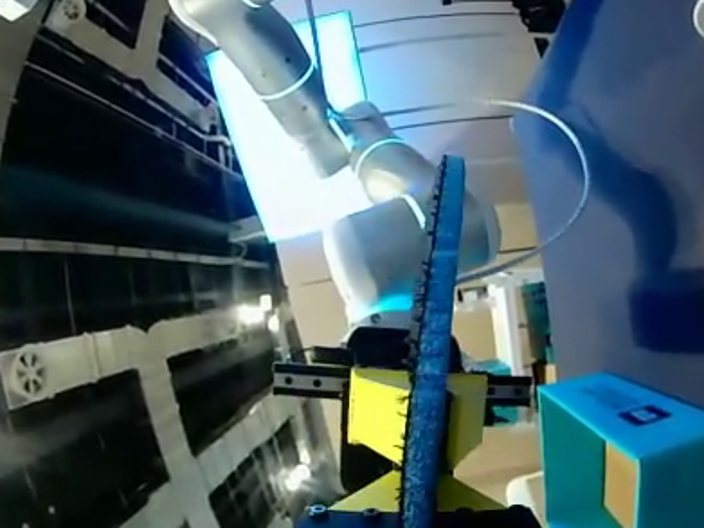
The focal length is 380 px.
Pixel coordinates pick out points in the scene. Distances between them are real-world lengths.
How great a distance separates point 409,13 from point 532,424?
255.4 centimetres

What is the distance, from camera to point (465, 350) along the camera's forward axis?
228.9 centimetres

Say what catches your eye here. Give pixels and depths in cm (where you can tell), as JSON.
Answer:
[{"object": "box", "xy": [643, 494], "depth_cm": 22.5}, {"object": "insole", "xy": [431, 352]}]

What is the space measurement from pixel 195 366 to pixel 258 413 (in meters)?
1.448

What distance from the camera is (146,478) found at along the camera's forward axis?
3.329 m

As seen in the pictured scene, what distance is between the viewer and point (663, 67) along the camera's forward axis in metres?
0.288

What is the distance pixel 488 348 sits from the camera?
2248 millimetres

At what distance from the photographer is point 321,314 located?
2.377 meters

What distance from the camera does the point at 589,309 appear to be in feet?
2.042

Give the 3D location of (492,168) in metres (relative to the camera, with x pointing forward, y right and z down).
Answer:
(2.088, 0.798, -0.584)

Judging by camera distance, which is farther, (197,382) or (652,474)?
(197,382)

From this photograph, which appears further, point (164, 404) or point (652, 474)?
point (164, 404)

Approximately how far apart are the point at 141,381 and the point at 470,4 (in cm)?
467.3

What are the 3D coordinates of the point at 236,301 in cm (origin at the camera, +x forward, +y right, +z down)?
(573.3, -180.5, 53.5)

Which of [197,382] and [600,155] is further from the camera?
[197,382]

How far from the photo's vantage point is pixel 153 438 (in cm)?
364.9

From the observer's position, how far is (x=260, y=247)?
6540 millimetres

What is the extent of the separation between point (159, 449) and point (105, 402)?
35.37 inches
